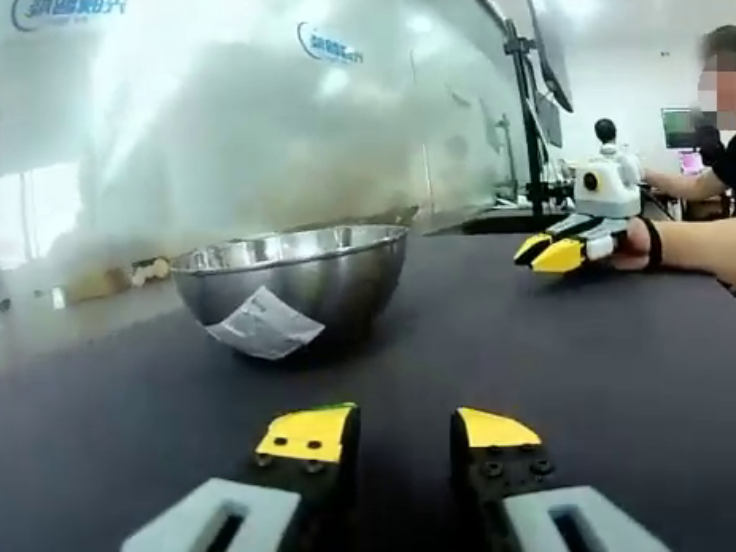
- How far is the steel bowl seen at (294, 279) from where the picture was taken? (Unit: centimetres) Roughly is fine.
- ~19 cm
- Distance of the white label seen at (264, 326) from the lens? (Unit: centimetres) Roughly is fine.
- ~20 cm
- Please estimate how far the white label seen at (264, 326) lies from the steel bowl seen at (294, 279). (Unit: centimetres) Roughly is fine.
- ~4 cm
- Estimate how far from the lens the black table seen at (592, 360) is. (Unit: centimetres) Roughly is fine.
- ~19 cm
- From the camera, how far is the stand seen at (525, 94)? (Unit: centimetres) Roughly is fine.
- ~92 cm
- Camera distance of pixel (283, 40)? (Unit: centimetres) Roughly is fine.
- ~62 cm
- Let me know how far beyond pixel (312, 404) pixel (180, 353) sits along the viewing direction. (Unit: centimetres) Roughly is fine.
- ~10 cm
- Pixel (275, 309) — depth? (Unit: centimetres) Roughly is fine.
- ~19 cm
